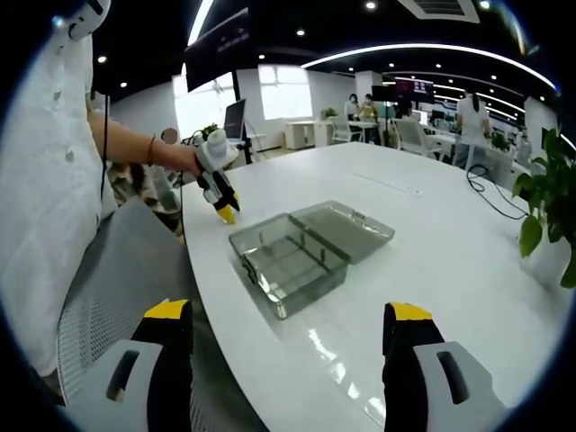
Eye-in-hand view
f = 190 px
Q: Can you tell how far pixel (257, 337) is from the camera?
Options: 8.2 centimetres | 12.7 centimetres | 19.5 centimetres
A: 19.5 centimetres
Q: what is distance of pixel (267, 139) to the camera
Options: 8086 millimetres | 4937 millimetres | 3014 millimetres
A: 4937 millimetres
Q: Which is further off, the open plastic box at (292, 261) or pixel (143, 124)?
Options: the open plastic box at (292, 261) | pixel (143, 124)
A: pixel (143, 124)
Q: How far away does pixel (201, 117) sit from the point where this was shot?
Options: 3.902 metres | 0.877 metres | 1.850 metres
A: 3.902 metres
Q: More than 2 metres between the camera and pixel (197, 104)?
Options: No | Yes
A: Yes
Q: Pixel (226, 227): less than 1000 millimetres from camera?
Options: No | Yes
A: Yes
